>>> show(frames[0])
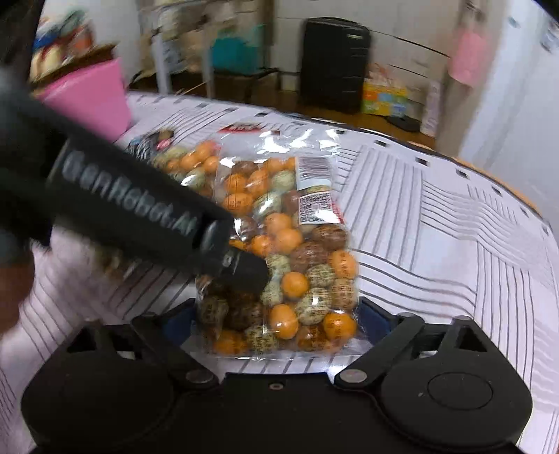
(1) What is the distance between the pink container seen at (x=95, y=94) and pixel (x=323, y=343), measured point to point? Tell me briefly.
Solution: Looks like 37.4 centimeters.
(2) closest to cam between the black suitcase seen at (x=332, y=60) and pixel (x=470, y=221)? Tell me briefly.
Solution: The closer one is pixel (x=470, y=221).
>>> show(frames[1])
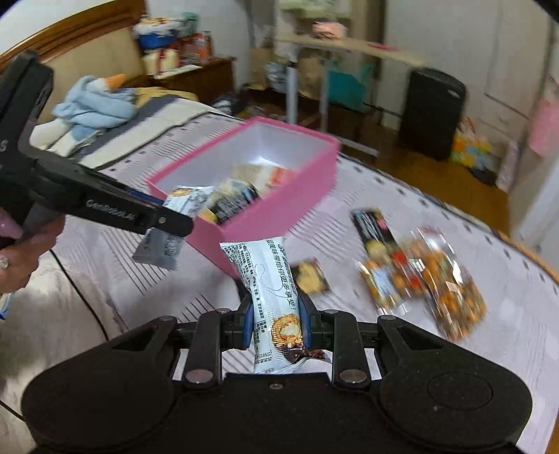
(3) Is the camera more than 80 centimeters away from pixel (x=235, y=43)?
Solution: yes
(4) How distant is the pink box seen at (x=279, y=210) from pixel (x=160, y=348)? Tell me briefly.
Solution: Close to 33.5 centimeters.
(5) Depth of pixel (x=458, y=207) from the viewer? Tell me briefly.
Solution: Pixel (x=458, y=207) sits about 111.2 centimeters away.
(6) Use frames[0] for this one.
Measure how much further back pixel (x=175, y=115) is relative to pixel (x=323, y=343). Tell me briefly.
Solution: Estimated 23.4 centimeters.
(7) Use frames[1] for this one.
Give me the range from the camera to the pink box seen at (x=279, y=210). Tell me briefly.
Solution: It's 39.0 centimeters away.
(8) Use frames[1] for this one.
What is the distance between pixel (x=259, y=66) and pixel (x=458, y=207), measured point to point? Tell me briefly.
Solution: It's about 159.8 centimeters.
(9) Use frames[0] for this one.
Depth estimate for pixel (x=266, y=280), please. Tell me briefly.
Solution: I'd estimate 12.2 centimeters.
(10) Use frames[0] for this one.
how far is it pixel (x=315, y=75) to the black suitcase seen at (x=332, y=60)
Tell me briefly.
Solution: I get 13.9 centimeters.
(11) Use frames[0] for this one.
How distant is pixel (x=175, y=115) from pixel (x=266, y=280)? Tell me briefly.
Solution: Looks like 35.1 centimeters.
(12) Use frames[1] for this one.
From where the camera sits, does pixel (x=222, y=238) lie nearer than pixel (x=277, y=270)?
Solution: no
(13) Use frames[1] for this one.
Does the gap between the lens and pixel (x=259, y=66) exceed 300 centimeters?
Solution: no
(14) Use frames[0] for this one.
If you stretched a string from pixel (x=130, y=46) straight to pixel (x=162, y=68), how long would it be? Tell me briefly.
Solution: About 98.5 centimeters, straight-line.
